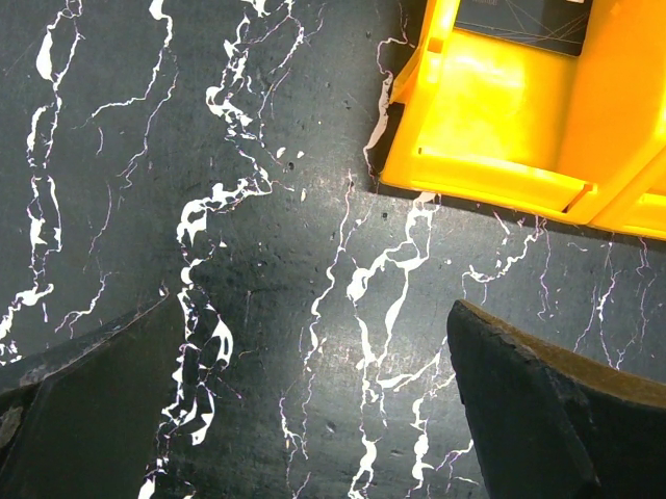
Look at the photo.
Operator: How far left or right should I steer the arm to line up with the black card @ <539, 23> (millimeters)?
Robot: 136mm right
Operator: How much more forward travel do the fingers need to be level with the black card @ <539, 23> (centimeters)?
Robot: 19.8cm
